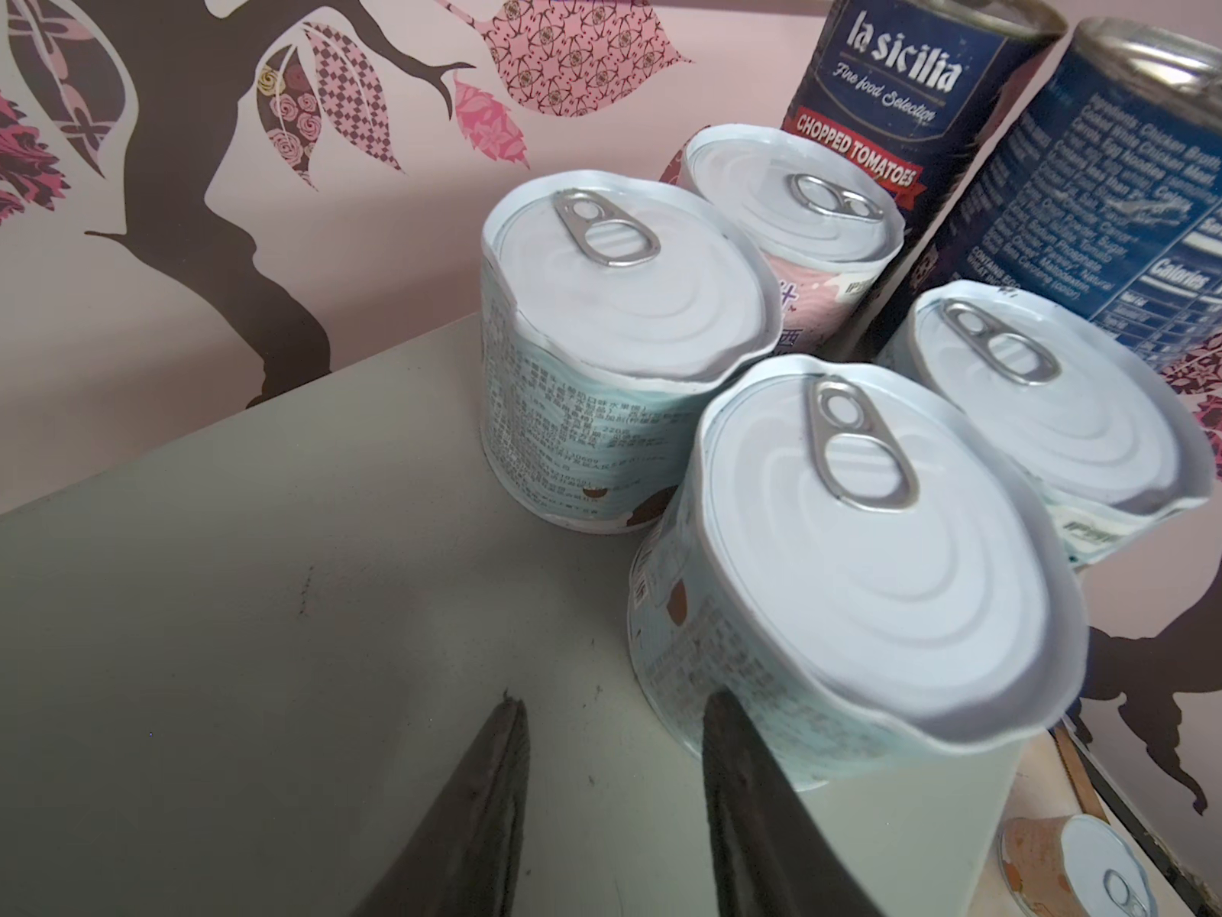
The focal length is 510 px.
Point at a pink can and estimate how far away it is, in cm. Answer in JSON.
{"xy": [820, 218], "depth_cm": 16.3}
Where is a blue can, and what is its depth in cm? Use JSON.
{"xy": [1151, 199], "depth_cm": 13.1}
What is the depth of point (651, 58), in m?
0.399
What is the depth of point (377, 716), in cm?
11.4
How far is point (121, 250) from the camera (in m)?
0.321
